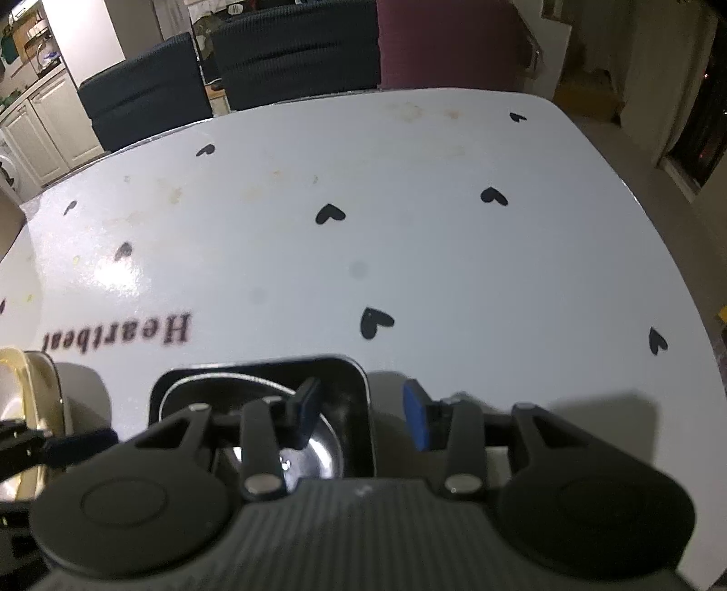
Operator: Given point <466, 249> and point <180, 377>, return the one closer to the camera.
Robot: point <180, 377>
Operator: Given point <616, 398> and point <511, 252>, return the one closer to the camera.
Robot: point <616, 398>
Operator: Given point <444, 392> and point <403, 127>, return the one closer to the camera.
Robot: point <444, 392>
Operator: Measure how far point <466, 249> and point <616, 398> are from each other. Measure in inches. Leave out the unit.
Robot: 5.6
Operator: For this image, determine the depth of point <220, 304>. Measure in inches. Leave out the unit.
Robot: 8.3
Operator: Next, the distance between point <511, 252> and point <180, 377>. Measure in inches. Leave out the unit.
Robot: 8.7
